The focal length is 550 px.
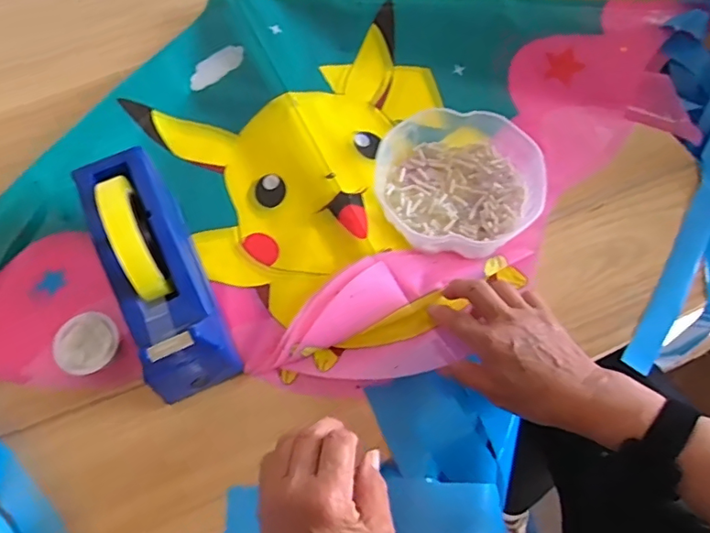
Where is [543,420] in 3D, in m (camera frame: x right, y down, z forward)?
(0.138, 0.113, 0.407)

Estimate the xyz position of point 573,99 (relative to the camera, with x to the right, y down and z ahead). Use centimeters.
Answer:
(24.7, -19.0, 63.2)

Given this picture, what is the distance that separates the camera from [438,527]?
0.436 meters

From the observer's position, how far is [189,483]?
427mm

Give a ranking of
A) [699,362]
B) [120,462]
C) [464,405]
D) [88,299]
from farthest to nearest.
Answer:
1. [699,362]
2. [88,299]
3. [464,405]
4. [120,462]

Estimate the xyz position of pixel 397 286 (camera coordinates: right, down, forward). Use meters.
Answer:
(0.038, 0.018, 0.500)

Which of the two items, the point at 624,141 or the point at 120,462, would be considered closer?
the point at 120,462

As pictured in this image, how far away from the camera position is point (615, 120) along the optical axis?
61.0cm

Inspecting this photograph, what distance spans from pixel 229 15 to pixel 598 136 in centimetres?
44.1

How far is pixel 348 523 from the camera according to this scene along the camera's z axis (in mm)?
324

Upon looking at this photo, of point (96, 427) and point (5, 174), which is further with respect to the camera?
point (5, 174)

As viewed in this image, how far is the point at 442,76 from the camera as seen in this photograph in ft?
2.134

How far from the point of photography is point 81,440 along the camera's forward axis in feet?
1.374

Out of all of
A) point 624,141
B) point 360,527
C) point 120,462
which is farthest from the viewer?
point 624,141

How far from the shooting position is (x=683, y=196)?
0.548 m

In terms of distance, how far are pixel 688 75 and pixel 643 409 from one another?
420 mm

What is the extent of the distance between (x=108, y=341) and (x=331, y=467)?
243 mm

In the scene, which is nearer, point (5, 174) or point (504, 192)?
point (504, 192)

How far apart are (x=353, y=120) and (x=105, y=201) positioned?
29.0 cm

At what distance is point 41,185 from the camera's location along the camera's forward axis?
0.544 metres

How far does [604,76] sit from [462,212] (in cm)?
24.8

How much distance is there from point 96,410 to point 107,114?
32.3cm

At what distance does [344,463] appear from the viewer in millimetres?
342
